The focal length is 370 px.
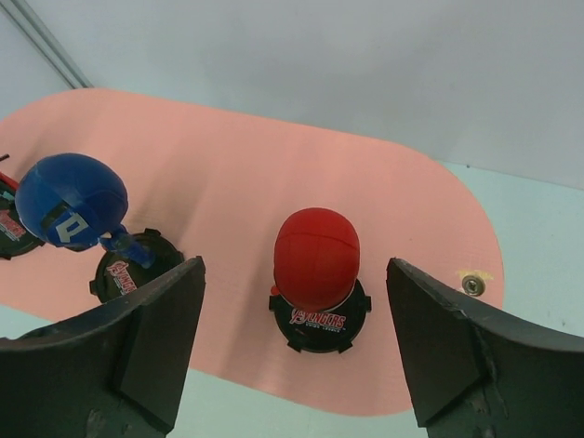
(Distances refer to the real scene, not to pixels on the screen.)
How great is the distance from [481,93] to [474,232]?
359 millimetres

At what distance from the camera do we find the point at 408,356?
11.7 centimetres

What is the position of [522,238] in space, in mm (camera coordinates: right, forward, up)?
(376, 582, -32)

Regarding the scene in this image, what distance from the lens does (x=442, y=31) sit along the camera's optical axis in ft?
1.423

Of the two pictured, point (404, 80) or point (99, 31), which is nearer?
point (404, 80)

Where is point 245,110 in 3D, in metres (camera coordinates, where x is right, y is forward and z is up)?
(-0.090, 0.700, 0.209)

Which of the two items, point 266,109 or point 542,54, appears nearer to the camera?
point 542,54

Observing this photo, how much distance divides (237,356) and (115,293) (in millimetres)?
85

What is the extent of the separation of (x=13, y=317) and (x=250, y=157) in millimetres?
591

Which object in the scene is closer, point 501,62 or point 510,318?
point 510,318

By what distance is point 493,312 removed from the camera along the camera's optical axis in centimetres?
8.6

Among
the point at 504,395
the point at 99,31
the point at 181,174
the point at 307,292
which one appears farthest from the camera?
the point at 99,31

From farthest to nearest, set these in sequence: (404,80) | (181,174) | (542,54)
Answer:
(404,80) → (542,54) → (181,174)

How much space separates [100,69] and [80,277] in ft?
2.086

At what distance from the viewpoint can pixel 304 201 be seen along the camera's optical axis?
244 millimetres

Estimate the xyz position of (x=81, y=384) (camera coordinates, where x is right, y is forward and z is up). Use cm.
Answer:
(-3.8, 6.5, -3.0)

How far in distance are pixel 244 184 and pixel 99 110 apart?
5.66 inches

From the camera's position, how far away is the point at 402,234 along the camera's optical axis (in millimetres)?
228

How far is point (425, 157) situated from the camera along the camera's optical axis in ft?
0.817

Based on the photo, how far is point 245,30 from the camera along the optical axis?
0.524 meters

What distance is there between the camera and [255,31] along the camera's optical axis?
0.520 m

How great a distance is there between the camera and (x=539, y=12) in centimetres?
38.1

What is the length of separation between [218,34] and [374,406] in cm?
54.1
